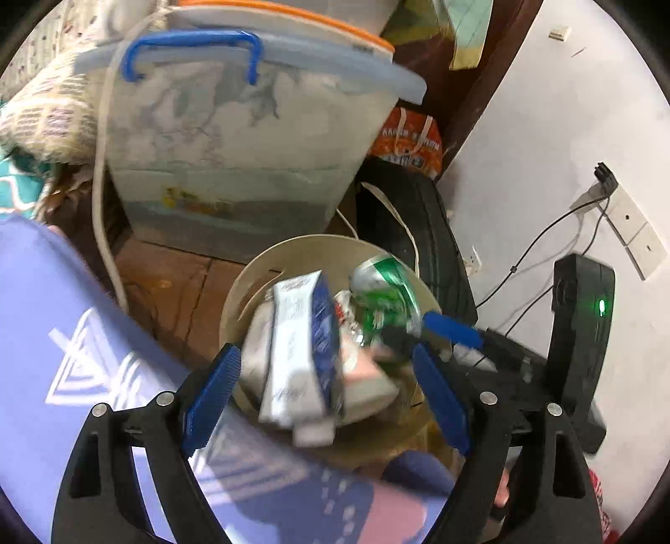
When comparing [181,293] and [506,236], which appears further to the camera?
[506,236]

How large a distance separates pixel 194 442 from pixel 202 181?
323mm

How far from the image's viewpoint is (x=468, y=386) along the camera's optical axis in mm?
75

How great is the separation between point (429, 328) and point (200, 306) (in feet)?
1.199

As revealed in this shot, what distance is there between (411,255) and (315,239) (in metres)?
0.382

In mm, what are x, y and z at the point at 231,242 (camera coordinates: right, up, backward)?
(-165, 66, -415)

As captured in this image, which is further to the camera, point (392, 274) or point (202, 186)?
point (202, 186)

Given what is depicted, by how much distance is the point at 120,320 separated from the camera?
0.153 metres

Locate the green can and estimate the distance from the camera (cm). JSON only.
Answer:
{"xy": [383, 301], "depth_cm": 23.1}

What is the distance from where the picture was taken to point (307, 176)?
0.305 metres

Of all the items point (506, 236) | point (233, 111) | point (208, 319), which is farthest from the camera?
point (506, 236)

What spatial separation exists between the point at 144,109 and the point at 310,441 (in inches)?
14.52

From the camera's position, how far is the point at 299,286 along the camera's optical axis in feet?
0.693

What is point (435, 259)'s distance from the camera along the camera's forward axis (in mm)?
604

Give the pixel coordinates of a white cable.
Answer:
[98, 201]

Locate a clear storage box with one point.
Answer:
(235, 138)

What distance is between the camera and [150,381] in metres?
0.124

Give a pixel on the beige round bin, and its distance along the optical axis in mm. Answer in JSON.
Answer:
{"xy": [251, 276], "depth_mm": 223}

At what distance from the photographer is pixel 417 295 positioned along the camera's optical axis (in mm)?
267

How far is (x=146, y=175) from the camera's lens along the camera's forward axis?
276 mm

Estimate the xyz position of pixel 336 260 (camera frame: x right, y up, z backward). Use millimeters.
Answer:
(9, 24, -287)
